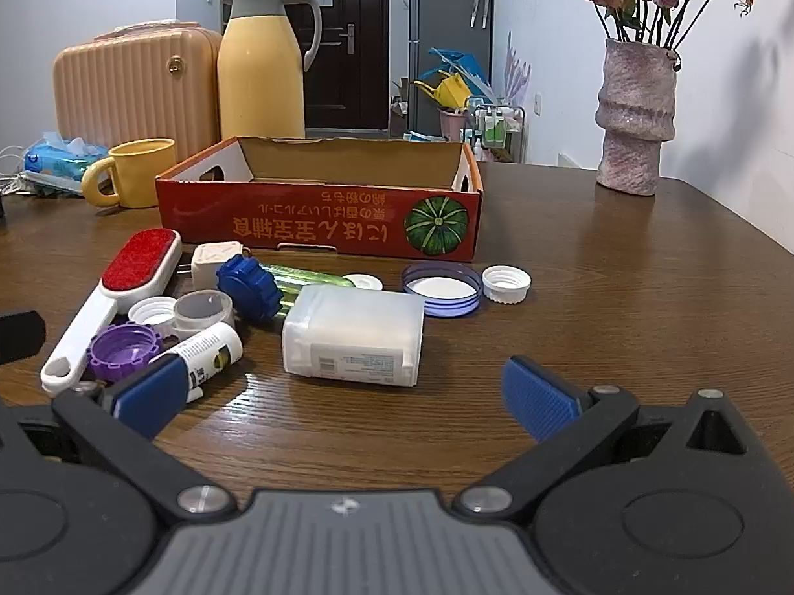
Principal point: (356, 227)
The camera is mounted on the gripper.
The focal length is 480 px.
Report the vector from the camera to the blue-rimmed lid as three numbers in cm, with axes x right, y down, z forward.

(7.8, 3.7, 39.5)

